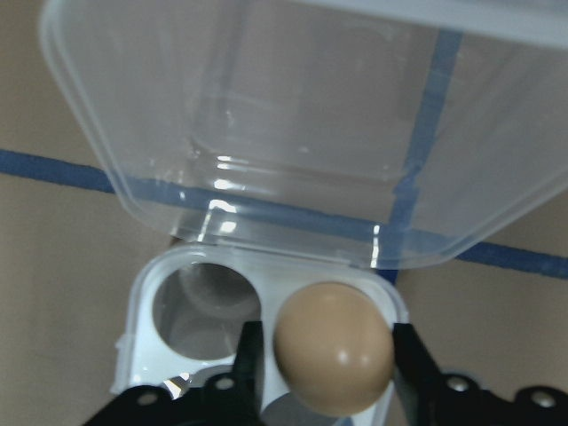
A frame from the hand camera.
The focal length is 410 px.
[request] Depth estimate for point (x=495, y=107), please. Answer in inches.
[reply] 7.0 in
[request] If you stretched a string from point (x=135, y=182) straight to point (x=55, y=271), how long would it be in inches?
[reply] 2.1 in
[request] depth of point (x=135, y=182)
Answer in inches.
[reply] 6.9 in
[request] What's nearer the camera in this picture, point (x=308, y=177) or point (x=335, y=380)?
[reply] point (x=335, y=380)
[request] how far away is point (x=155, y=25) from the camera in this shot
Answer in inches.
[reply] 6.4 in
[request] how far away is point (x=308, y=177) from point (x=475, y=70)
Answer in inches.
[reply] 3.3 in
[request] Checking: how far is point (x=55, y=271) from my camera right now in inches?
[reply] 7.1 in
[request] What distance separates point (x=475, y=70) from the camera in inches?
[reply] 6.9 in
